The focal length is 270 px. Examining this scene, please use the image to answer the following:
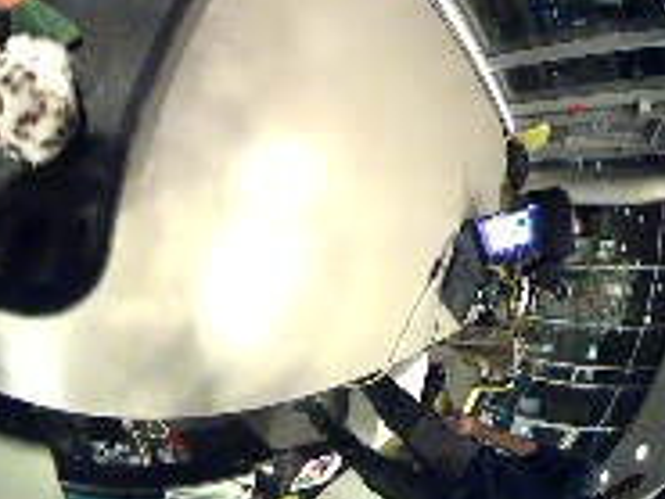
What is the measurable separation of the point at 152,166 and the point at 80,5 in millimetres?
180

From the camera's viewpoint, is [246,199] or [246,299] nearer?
[246,199]

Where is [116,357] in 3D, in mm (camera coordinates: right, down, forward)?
(-220, 137, 242)

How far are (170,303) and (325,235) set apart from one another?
0.752 feet

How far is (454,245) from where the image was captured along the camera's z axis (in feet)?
2.670

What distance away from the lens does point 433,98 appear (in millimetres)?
584

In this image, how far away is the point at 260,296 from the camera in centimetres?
35.3

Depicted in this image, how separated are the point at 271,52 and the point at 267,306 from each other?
0.336 metres

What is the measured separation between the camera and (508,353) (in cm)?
158.0

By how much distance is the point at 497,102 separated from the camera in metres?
2.362

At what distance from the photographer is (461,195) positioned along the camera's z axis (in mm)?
804

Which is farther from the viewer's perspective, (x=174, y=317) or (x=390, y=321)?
(x=390, y=321)

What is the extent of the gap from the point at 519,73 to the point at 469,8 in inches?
55.27

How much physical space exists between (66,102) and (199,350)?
0.962ft

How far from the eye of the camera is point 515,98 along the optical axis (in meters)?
2.780

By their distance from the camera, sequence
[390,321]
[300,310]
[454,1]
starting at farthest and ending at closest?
[454,1] → [390,321] → [300,310]

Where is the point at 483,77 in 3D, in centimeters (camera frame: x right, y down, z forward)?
(150.1, -148.6, 201.6)

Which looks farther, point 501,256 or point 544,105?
point 544,105

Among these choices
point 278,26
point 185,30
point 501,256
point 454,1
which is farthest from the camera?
point 454,1

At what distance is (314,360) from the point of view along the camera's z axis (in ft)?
1.507

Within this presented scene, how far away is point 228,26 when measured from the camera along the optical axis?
219 millimetres

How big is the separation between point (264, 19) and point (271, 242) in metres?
0.290

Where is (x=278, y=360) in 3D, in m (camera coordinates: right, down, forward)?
(-0.075, 0.169, 0.404)
